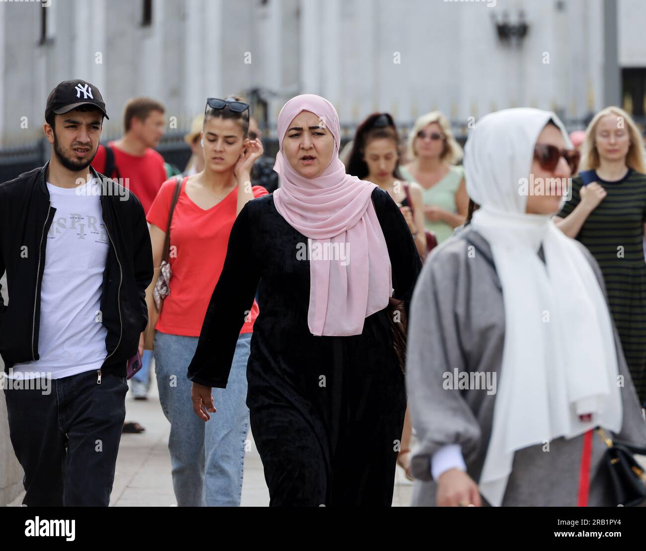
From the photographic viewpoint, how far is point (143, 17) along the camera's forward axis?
7287 centimetres

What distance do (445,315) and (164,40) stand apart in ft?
206

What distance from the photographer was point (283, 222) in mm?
9070

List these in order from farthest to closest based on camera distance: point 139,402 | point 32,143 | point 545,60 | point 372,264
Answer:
point 32,143, point 545,60, point 139,402, point 372,264

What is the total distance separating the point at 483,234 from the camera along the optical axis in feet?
21.9

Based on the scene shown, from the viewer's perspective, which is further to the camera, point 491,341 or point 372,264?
point 372,264

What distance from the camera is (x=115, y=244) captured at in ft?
31.6

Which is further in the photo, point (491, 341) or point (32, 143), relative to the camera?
point (32, 143)

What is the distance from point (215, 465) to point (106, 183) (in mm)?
1495

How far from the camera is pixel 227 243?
10.6 meters

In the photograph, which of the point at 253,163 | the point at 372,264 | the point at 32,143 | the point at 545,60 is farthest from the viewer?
the point at 32,143

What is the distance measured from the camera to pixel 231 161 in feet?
37.4

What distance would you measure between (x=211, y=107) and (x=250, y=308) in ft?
7.24

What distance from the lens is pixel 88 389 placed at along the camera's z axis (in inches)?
367

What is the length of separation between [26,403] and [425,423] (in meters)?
3.33

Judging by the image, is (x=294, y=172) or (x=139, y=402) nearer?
(x=294, y=172)

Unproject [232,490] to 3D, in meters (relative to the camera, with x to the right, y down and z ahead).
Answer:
(-0.41, 0.97, 10.53)

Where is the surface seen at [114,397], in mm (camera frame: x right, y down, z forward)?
(-846, 494, 9414)

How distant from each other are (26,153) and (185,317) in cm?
3657

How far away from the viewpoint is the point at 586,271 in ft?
22.0

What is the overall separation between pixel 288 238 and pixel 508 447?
283 centimetres

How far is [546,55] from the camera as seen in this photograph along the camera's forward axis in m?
42.9

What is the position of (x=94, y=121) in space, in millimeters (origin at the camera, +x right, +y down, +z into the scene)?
(-965, -650, 9820)
